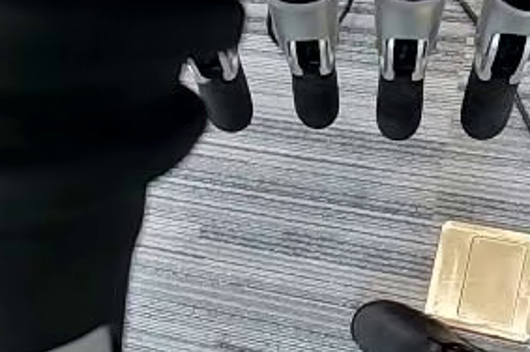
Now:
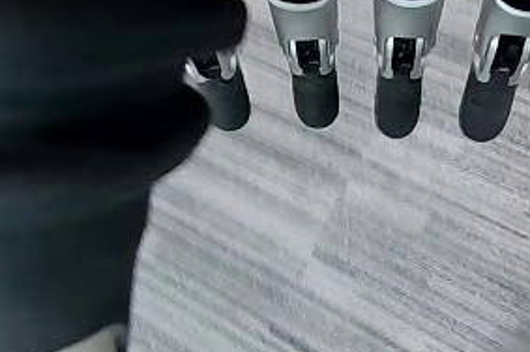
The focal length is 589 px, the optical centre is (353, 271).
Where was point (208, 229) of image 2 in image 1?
out of view
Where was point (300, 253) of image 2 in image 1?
hidden
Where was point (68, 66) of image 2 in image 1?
on the gripper
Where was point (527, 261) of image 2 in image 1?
[205, 280]
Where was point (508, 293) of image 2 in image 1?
[197, 313]
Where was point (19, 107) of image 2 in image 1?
on the gripper
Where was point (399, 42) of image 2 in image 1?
on the gripper
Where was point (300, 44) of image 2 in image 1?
on the gripper
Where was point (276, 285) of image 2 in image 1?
out of view
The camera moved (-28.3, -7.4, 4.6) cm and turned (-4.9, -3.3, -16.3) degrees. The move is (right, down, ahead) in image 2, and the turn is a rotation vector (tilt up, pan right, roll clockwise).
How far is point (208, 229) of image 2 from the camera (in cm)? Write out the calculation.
Match in image 1: out of view, so can't triangulate
Depth ≈ 68.1 cm
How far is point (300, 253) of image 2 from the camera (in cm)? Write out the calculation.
Match in image 1: hidden, so can't triangulate
Depth ≈ 64.9 cm
